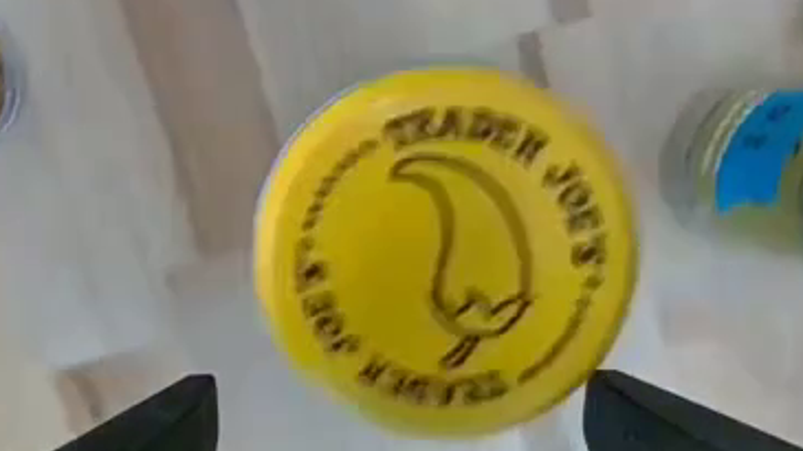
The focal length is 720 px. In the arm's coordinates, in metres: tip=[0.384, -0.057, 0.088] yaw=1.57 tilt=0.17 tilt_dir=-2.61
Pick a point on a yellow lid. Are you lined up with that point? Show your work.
Yellow lid: pixel (447, 238)
Spot straight below the gripper: (393, 402)
Gap right in the image ≈ 0.006 m
Gap up in the image ≈ 0.027 m
Image right, in the arm's axes = (cos(yaw), sin(yaw)) = (cos(1.57), sin(1.57)) = (0.001, 1.000)
Image up, in the arm's axes = (-sin(yaw), cos(yaw)) = (-1.000, 0.001)
Move = gap right · image right + gap up · image up = 0.006 · (0.001, 1.000) + 0.027 · (-1.000, 0.001) = (-0.027, 0.006) m
New position = tip + move = (0.384, -0.057) + (-0.027, 0.006) = (0.357, -0.051) m
Length of the move = √((-0.027)² + 0.006²) = 0.028 m
Lined up (within 0.02 m)? 0.028 ≥ 0.02, so no
